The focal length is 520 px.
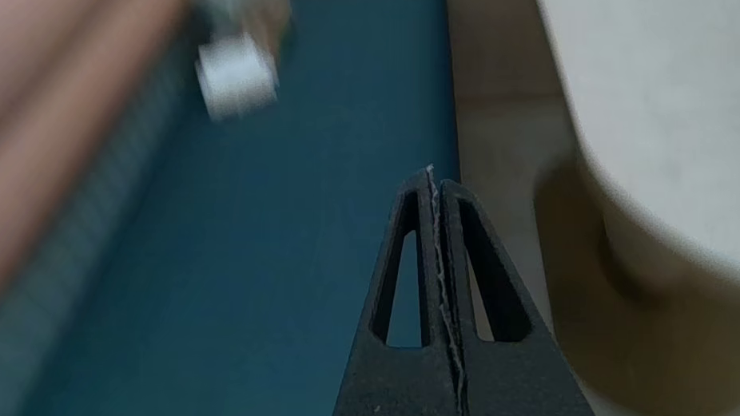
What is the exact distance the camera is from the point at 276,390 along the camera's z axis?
0.628 metres

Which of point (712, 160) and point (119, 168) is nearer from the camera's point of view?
point (712, 160)

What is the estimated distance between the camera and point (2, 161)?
62.5 centimetres

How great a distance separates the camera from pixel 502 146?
1601mm

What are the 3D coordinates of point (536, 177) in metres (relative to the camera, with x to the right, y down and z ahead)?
(0.483, -0.089, 1.490)

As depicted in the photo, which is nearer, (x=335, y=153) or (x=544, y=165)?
(x=335, y=153)

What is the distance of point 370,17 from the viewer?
1.230 meters

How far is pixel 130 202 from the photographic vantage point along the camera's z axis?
91.0 centimetres

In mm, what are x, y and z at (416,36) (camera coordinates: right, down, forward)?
(104, -378, 1141)

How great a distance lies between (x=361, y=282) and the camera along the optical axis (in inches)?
28.04

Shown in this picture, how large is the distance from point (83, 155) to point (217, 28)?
1.886ft

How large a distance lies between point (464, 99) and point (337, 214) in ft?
3.500

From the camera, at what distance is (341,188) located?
846 mm

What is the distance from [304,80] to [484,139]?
745mm

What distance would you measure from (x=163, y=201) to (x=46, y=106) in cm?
24.9

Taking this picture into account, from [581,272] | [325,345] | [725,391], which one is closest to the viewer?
[325,345]

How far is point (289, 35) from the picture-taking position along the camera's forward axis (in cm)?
121.4

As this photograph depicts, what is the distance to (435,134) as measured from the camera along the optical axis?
2.972ft

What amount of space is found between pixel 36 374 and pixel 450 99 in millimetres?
802

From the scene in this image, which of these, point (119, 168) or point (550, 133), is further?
point (550, 133)

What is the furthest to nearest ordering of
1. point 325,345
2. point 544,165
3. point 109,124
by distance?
point 544,165 > point 109,124 > point 325,345

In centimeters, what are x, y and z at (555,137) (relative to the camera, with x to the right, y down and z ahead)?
(57.2, -21.7, 157.9)

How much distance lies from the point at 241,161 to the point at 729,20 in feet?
2.410
